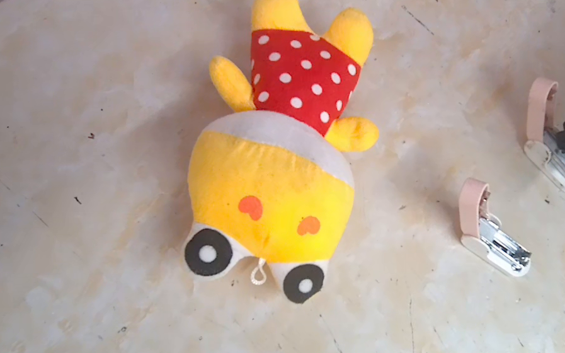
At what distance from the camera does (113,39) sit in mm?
393

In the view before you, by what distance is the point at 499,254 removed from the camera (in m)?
0.338

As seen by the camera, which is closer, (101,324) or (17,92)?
(101,324)

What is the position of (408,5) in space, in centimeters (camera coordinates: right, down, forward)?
(13.0, -16.3, 42.0)

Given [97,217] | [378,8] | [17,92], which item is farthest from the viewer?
[378,8]

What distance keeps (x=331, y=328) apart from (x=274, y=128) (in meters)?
0.151

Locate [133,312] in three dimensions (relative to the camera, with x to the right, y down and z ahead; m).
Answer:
(-0.102, 0.091, 0.329)

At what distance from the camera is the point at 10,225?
346mm

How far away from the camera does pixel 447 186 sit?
36.5 centimetres

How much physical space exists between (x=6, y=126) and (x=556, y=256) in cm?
46.4

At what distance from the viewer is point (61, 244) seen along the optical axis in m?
0.343

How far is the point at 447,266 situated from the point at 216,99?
237 mm

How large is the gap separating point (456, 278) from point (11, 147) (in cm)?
36.1

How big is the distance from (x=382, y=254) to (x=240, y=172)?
0.467 ft

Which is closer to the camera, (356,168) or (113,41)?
(356,168)

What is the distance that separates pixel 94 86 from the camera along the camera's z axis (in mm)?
380

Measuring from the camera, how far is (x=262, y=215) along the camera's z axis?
0.273 metres

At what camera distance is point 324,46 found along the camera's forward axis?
334 millimetres

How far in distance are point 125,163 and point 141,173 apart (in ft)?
0.045

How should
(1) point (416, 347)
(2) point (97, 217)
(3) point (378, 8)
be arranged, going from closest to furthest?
(1) point (416, 347)
(2) point (97, 217)
(3) point (378, 8)

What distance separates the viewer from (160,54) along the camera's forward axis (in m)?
0.391

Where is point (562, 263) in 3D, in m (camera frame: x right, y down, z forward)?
(0.255, 0.074, 0.347)
